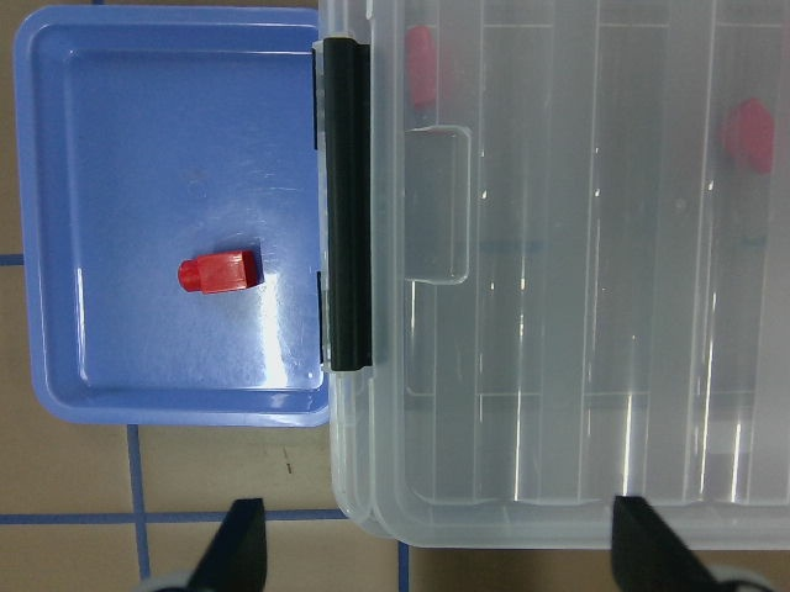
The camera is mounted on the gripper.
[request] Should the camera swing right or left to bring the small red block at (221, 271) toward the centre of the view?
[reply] left
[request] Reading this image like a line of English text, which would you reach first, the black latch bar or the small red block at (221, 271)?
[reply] the small red block
